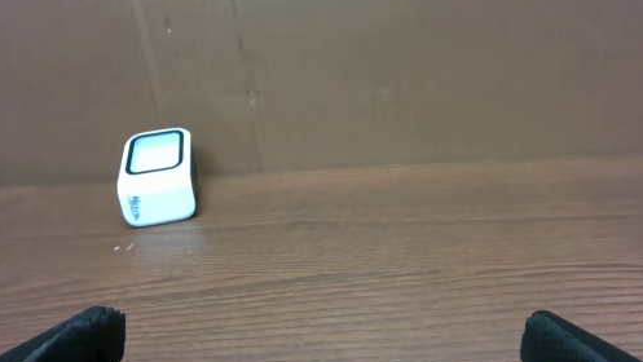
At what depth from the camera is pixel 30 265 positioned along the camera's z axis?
47.9 cm

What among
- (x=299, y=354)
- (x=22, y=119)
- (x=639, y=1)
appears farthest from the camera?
(x=22, y=119)

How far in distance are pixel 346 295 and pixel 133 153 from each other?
348mm

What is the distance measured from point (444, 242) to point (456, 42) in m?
0.27

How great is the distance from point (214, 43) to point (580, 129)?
525 millimetres

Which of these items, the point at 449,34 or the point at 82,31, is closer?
the point at 449,34

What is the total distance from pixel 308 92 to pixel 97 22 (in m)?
0.31

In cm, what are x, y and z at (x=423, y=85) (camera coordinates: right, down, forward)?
(14.1, -13.1, 57.6)

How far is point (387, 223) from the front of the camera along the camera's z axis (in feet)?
1.59

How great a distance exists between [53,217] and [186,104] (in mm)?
243

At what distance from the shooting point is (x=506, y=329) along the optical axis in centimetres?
32.5

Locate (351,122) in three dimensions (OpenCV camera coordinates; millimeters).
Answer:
(43, -85, 608)

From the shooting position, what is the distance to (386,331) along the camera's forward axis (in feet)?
1.10

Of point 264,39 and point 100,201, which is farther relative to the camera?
point 100,201

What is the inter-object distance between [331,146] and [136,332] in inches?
14.45

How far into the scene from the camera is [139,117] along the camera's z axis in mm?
640

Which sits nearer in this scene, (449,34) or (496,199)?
(496,199)

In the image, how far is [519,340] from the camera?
0.32 metres

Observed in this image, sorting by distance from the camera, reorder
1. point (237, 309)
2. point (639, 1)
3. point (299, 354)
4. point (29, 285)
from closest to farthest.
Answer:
point (299, 354) → point (237, 309) → point (29, 285) → point (639, 1)

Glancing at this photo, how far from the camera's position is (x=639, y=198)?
47.5 centimetres

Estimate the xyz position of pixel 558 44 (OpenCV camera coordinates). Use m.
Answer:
(0.306, -0.176, 0.535)

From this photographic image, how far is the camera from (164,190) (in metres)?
0.51

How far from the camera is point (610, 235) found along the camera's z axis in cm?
41.9
